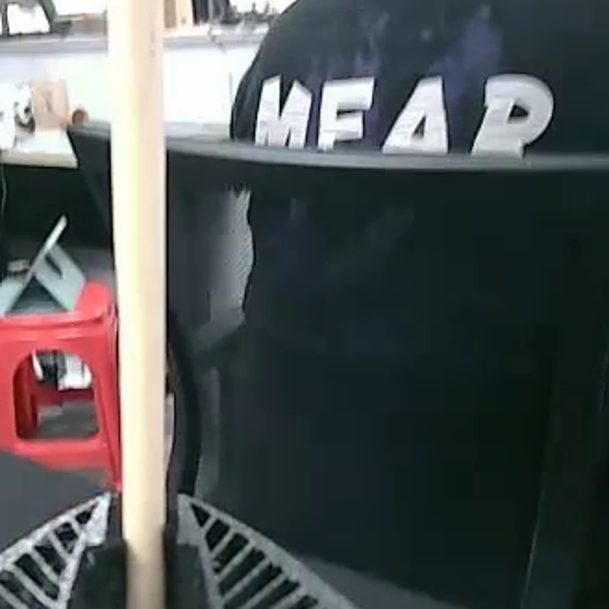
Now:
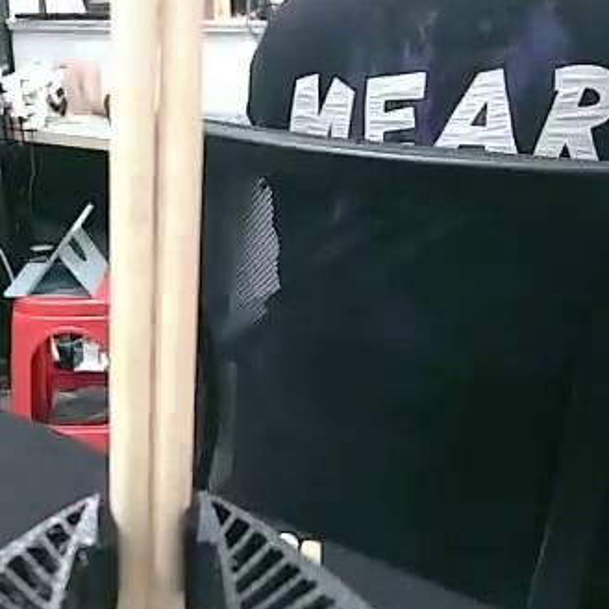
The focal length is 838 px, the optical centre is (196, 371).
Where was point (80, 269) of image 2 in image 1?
[57, 285]
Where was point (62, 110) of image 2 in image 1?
[30, 128]
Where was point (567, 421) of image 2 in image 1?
[547, 416]
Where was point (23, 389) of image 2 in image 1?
[6, 408]
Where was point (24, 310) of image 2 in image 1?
[4, 329]
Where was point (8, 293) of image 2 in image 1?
out of view
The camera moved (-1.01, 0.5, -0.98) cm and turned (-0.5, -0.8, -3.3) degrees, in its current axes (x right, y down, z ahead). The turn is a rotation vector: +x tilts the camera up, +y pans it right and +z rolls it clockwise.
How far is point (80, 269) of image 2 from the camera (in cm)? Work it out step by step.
In image 1: (57, 285)
Lens distortion: small
Corrected for the turn = (57, 285) rotated by (0.5, 0.8, 3.3) degrees = (74, 270)
Disparity in x = 74 - 80 = -6 px, too small to triangulate
Depth ≈ 156.3 cm
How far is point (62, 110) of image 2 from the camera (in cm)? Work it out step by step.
In image 1: (30, 128)
Lens distortion: small
Corrected for the turn = (30, 128) rotated by (0.5, 0.8, 3.3) degrees = (56, 112)
Disparity in x = 56 - 62 = -6 px, too small to triangulate
Depth ≈ 197.7 cm
